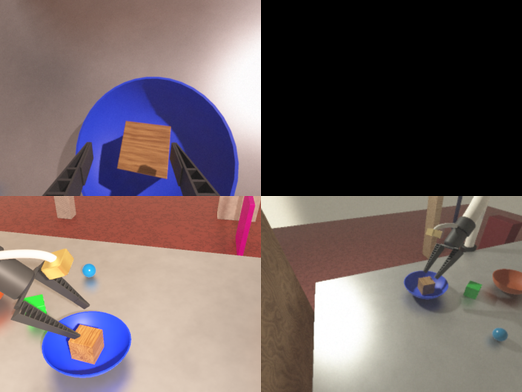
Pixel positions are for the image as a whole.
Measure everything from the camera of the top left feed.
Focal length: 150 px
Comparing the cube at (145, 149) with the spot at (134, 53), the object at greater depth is the spot at (134, 53).
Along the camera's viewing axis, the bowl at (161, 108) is 21.7 centimeters out.
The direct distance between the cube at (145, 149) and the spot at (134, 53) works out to 18.4 centimeters.
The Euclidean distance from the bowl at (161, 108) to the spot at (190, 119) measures 4.1 centimeters.
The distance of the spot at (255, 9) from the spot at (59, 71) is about 37.6 centimeters.
